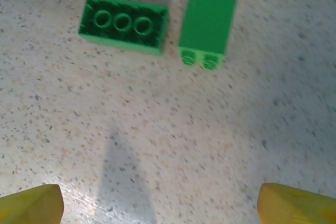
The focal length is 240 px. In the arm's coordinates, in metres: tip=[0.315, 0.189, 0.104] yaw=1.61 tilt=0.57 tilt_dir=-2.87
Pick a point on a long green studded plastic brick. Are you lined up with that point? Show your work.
Long green studded plastic brick: pixel (123, 23)
Spot straight below the gripper: (176, 163)
Error right in the image ≈ -0.036 m
Error up in the image ≈ 0.105 m
Image right, in the arm's axes = (cos(yaw), sin(yaw)) = (cos(1.61), sin(1.61)) = (-0.039, 0.999)
Image up, in the arm's axes = (-sin(yaw), cos(yaw)) = (-0.999, -0.039)
Move = error right * image right + error up * image up = -0.036 * (-0.039, 0.999) + 0.105 * (-0.999, -0.039) = (-0.103, -0.040) m
Target = tip + move = (0.315, 0.189) + (-0.103, -0.040) = (0.212, 0.149) m
Length of the move = sqrt((-0.103)^2 + (-0.040)^2) = 0.110 m
Lined up (within 0.02 m)? 0.110 >= 0.02, so no
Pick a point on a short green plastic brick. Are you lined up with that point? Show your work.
Short green plastic brick: pixel (206, 26)
Spot straight below the gripper: (176, 163)
Error right in the image ≈ 0.024 m
Error up in the image ≈ 0.093 m
Image right, in the arm's axes = (cos(yaw), sin(yaw)) = (cos(1.61), sin(1.61)) = (-0.039, 0.999)
Image up, in the arm's axes = (-sin(yaw), cos(yaw)) = (-0.999, -0.039)
Move = error right * image right + error up * image up = 0.024 * (-0.039, 0.999) + 0.093 * (-0.999, -0.039) = (-0.094, 0.020) m
Target = tip + move = (0.315, 0.189) + (-0.094, 0.020) = (0.221, 0.209) m
Length of the move = sqrt((-0.094)^2 + 0.020^2) = 0.096 m
Lined up (within 0.02 m)? 0.096 >= 0.02, so no
